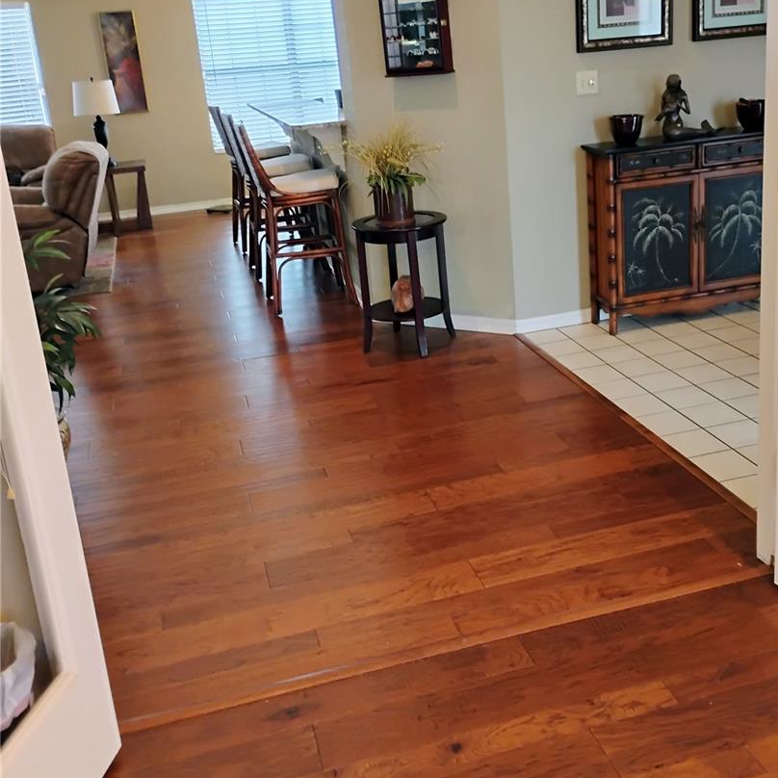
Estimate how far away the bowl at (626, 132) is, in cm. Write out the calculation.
Endpoints: (609, 126), (642, 126)
Real size ≈ 16.1 cm
Size in the image = 642 − 609 = 33 px
Focal length ≈ 940 px
Distance = focal length × real size / size in the image = 940 × 16.1 / 33 = 458.6 cm
